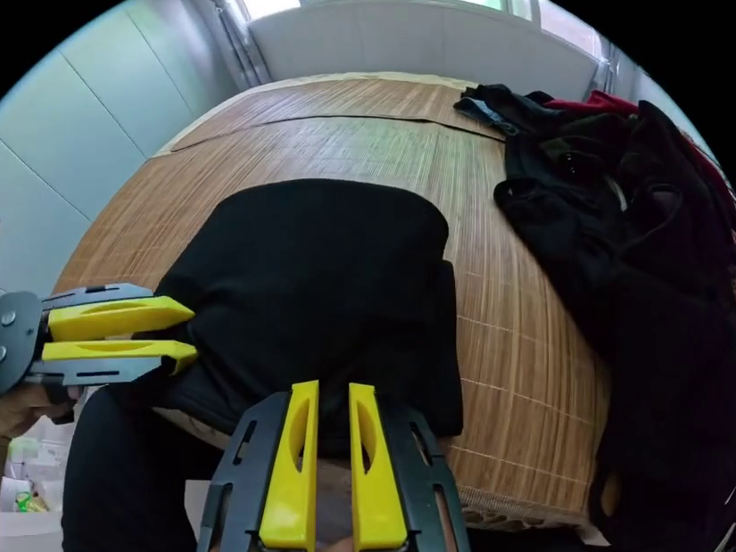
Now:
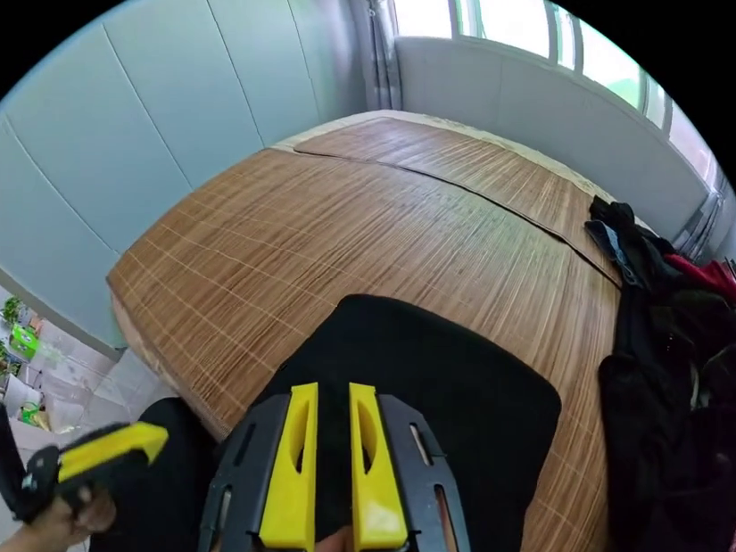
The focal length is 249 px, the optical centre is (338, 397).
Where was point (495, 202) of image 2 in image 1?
[354, 115]
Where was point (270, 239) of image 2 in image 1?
[157, 222]
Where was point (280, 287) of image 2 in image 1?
[168, 249]
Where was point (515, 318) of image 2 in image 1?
[384, 183]
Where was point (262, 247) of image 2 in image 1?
[152, 230]
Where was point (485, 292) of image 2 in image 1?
[349, 175]
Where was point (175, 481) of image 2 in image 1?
[117, 450]
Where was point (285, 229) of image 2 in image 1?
[168, 209]
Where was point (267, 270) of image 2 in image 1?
[157, 244]
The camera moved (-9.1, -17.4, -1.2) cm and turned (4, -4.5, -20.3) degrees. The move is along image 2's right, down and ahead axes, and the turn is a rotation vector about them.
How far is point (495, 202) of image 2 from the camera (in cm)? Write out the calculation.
Same point in image 1: (354, 115)
Lens distortion: too large to triangulate
Estimated depth: about 51.6 cm
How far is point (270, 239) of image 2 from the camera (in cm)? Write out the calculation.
Same point in image 1: (157, 222)
Lens distortion: too large to triangulate
Estimated depth: about 54.8 cm
